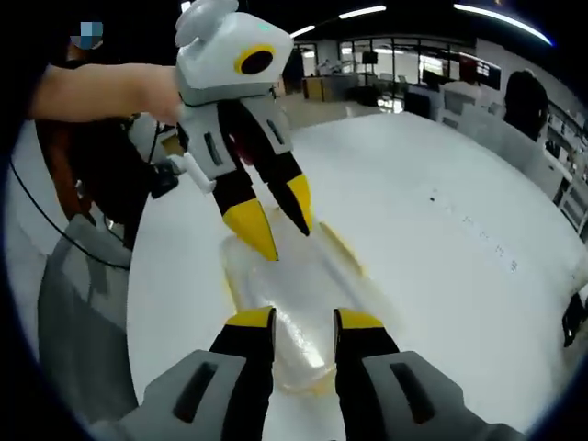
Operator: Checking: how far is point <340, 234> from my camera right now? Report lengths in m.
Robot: Its depth is about 0.277 m.
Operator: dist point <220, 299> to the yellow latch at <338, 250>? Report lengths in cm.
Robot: Roughly 17.2 cm.
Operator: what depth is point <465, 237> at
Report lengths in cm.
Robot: It's roughly 23.5 cm from the lens.
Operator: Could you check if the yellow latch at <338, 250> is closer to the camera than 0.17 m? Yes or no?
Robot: No
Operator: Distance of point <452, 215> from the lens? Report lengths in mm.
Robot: It's 271 mm away.
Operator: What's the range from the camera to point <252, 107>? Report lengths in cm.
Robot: The depth is 13.6 cm.
